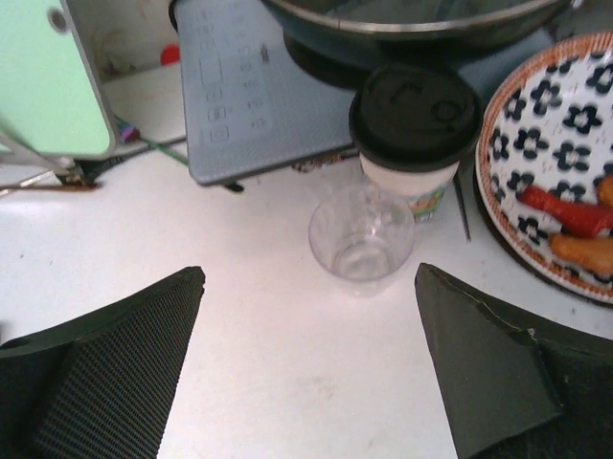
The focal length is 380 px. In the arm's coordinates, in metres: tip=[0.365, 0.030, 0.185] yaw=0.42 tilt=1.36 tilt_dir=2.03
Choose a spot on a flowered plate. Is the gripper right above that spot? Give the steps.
Flowered plate: pixel (548, 126)
Spot straight below the gripper: (341, 353)
Offset right in the picture ≈ 0.180 m
Offset up in the picture ≈ 0.165 m
Picture right, in the arm's axes = (cos(yaw), sin(yaw)) = (cos(0.42), sin(0.42)) = (0.913, 0.408)
Picture up, in the arm's axes = (-sin(yaw), cos(yaw)) = (-0.408, 0.913)
Move = offset right * picture right + offset up * picture up = 0.180 * (0.913, 0.408) + 0.165 * (-0.408, 0.913) = (0.097, 0.224) m
Target = tip + move = (0.365, 0.030) + (0.097, 0.224) = (0.462, 0.254) m
Distance to move = sqrt(0.097^2 + 0.224^2) = 0.244 m
Lined up (within 0.02 m)? 0.244 >= 0.02, so no
